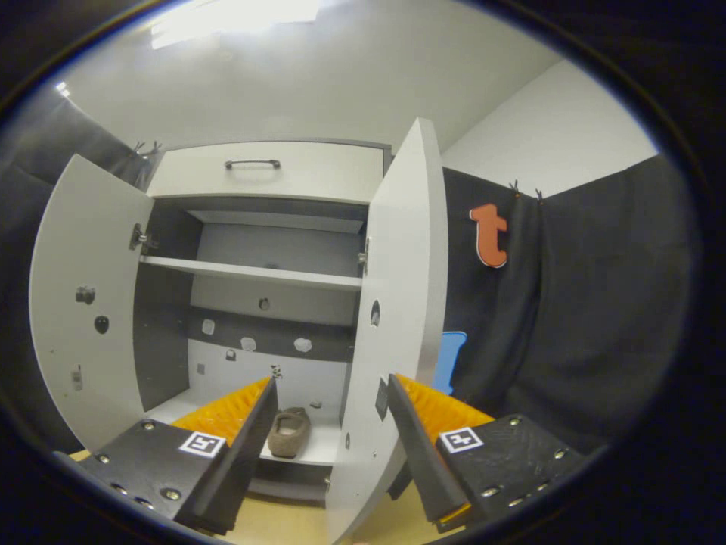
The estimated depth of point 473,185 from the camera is 84.6 centimetres.
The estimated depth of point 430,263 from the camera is 14.9 centimetres.
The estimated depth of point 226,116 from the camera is 144.7 centimetres.
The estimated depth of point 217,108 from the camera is 130.4 centimetres.
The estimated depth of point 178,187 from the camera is 36.7 centimetres.
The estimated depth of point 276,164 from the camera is 39.8 centimetres.
